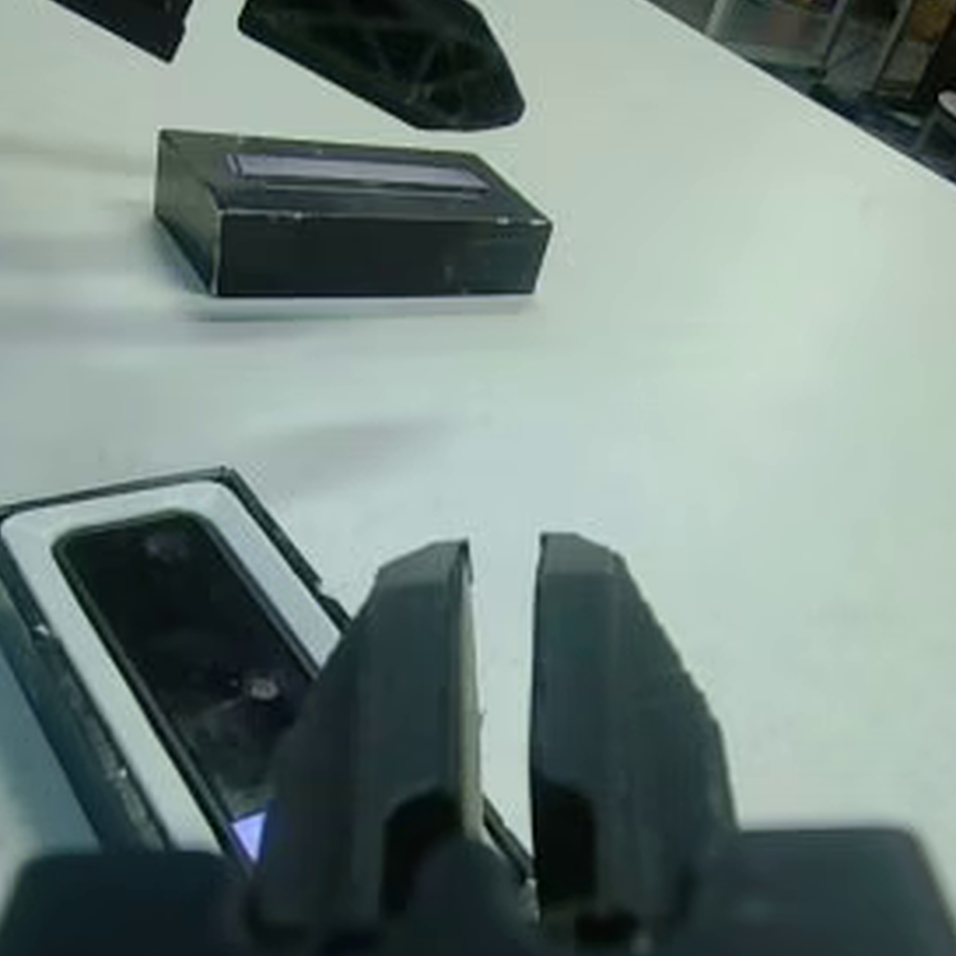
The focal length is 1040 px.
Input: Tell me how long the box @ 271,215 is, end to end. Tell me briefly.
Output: Measured along its longest side, the box @ 271,215 is about 122 mm.
